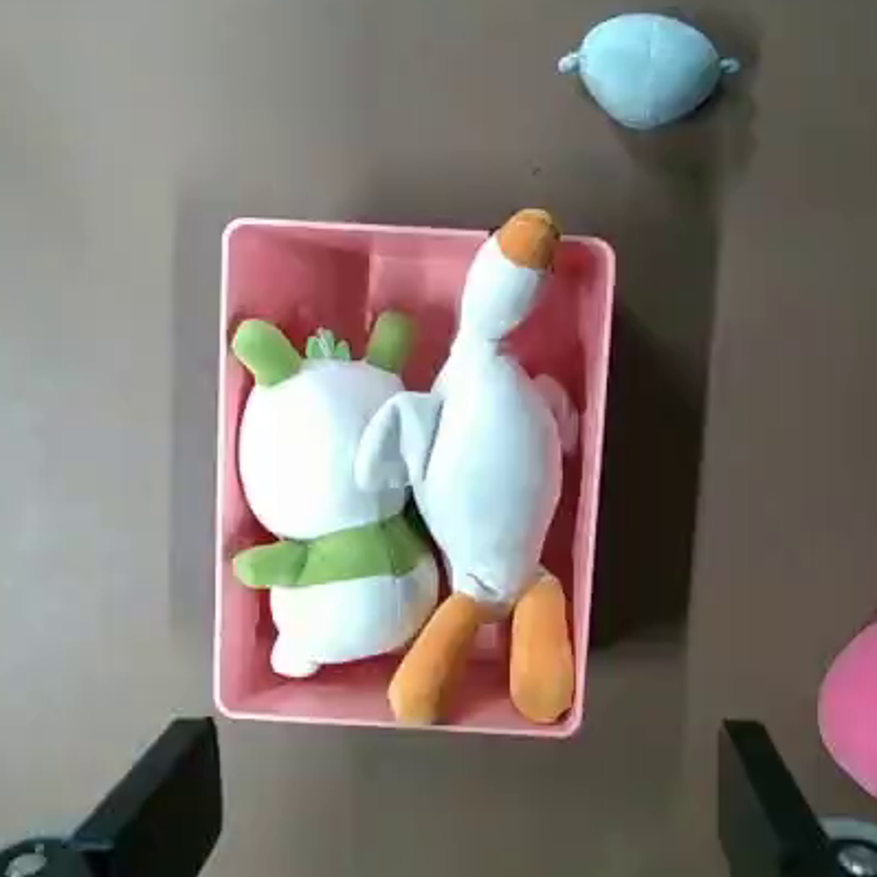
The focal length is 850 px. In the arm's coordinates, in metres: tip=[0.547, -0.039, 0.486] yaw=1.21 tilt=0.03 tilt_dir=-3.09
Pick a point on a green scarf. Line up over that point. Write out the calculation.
Green scarf: pixel (339, 554)
Spot straight below the gripper: (517, 458)
Offset right in the picture ≈ -0.113 m
Offset up in the picture ≈ -0.059 m
Picture right, in the arm's axes = (cos(yaw), sin(yaw)) = (cos(1.21), sin(1.21)) = (0.353, 0.936)
Picture up, in the arm's axes = (-sin(yaw), cos(yaw)) = (-0.936, 0.353)
Move = offset right × picture right + offset up × picture up = -0.113 × (0.353, 0.936) + (-0.059) × (-0.936, 0.353) = (0.015, -0.127) m
Goal = tip + move = (0.547, -0.039) + (0.015, -0.127) = (0.562, -0.166) m
Distance to move = √(0.015² + (-0.127)²) = 0.128 m
Lined up before moving (within 0.02 m)? 0.128 ≥ 0.02, so no
